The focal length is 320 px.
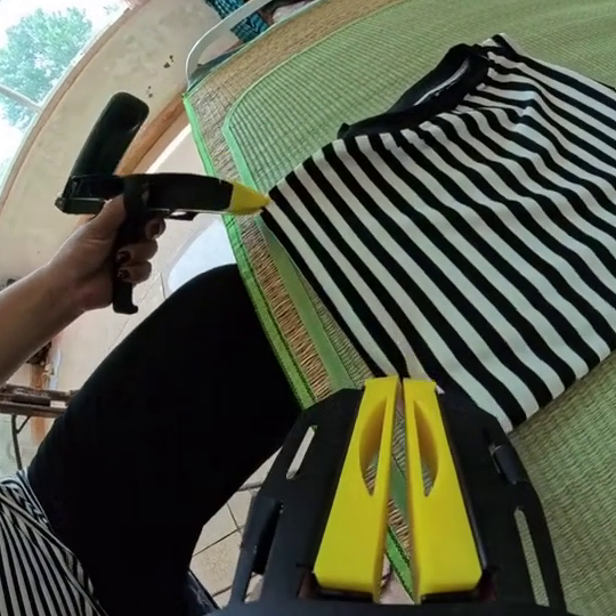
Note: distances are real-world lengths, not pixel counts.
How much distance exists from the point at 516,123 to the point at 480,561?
290 mm

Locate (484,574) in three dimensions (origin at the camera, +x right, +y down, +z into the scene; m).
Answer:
(0.033, 0.053, 0.042)

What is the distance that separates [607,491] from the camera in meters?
0.11

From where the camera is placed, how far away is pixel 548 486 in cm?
12.6

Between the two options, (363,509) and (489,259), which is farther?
(489,259)

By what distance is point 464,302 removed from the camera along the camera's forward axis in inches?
6.95

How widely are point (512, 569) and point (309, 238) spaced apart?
238 mm

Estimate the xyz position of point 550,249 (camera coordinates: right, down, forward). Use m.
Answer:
(0.145, -0.046, 0.162)

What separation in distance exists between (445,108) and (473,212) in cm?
11.4

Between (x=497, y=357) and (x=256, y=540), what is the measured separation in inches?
6.12

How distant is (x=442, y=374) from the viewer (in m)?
0.17

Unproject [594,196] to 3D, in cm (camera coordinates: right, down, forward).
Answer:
(18.3, -9.2, 15.8)

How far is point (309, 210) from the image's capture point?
0.849ft

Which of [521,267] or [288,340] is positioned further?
[288,340]

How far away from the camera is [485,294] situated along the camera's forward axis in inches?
6.79

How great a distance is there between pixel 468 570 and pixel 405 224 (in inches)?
8.23

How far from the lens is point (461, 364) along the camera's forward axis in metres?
0.17

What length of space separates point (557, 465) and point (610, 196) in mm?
189

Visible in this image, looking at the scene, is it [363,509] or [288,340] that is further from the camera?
[288,340]

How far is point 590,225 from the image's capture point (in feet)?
0.51

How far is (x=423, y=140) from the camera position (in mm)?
231

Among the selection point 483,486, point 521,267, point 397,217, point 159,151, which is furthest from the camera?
point 159,151

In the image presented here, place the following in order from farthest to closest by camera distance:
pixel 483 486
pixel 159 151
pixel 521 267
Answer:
pixel 159 151 > pixel 521 267 > pixel 483 486
